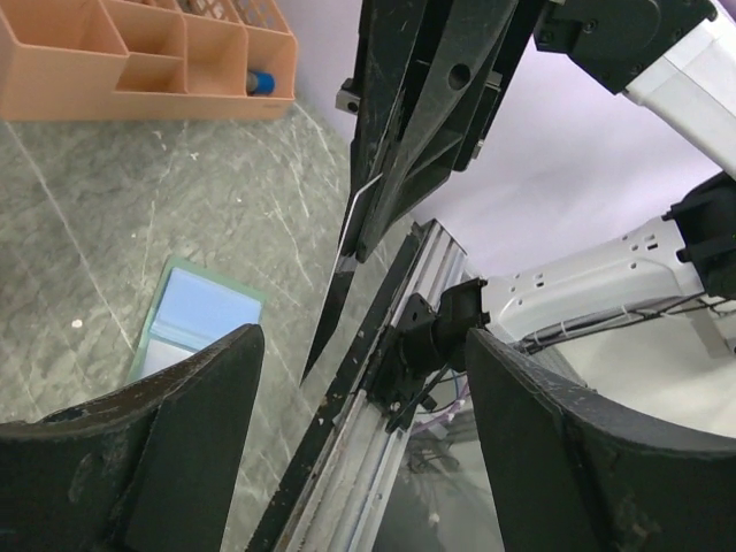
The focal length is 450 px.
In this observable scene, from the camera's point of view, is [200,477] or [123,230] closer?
[200,477]

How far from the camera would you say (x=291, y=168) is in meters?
0.603

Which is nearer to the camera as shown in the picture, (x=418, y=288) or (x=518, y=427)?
(x=518, y=427)

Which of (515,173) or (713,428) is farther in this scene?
(713,428)

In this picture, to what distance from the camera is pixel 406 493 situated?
0.528 m

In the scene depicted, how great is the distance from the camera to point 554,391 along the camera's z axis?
8.8 centimetres

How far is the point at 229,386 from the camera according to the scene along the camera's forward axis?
111 millimetres

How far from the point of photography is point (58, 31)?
0.390m

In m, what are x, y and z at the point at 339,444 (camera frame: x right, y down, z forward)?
(-0.029, 0.177, 0.480)

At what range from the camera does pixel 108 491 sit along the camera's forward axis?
6.1 cm

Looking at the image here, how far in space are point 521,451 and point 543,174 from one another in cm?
67.7

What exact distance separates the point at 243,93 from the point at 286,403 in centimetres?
36.3

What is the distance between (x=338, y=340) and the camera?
53.6 cm

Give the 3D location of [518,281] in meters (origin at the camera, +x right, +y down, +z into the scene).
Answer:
(0.159, 0.002, 0.472)

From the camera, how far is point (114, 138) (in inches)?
17.37

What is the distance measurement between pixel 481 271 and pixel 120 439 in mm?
822

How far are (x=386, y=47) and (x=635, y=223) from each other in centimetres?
66.8
